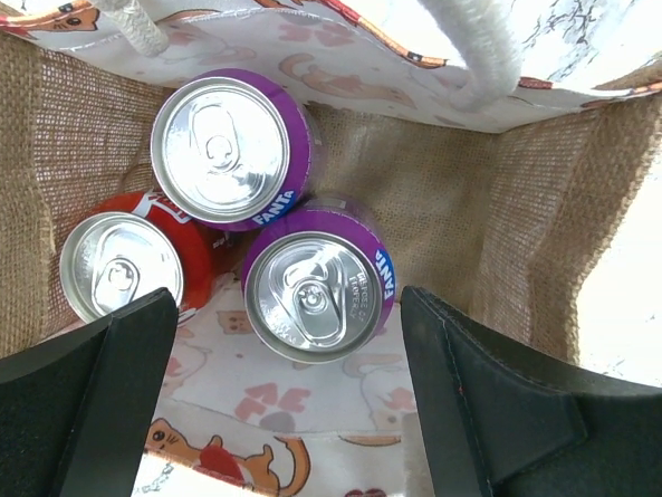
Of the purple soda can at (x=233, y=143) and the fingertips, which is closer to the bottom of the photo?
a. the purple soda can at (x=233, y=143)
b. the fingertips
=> b
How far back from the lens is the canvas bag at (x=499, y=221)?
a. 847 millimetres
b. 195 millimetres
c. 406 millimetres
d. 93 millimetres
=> b
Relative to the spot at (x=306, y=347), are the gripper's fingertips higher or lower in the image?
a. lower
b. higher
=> b
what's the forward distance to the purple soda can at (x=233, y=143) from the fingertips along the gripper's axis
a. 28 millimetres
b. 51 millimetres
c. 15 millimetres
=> b
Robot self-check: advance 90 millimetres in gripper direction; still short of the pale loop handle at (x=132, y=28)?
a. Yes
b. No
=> b
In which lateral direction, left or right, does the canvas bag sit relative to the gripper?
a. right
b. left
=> a
